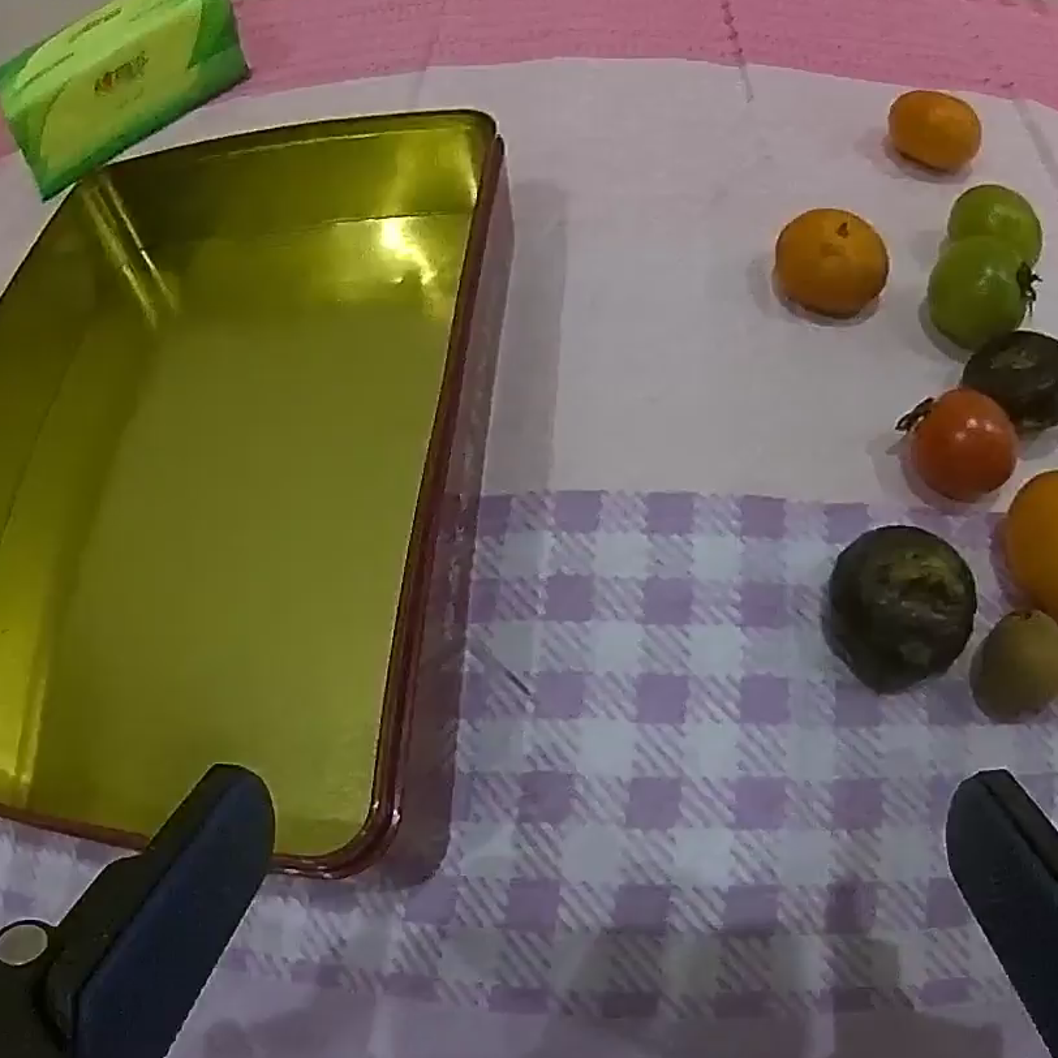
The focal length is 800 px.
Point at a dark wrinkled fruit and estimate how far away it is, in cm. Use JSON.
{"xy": [897, 586], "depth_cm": 18.1}
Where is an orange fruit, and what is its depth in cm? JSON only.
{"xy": [831, 257], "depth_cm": 23.5}
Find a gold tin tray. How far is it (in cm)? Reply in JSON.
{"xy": [180, 540], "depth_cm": 21.8}
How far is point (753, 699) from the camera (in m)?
0.194
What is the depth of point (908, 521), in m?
0.217
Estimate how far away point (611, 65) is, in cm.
33.4
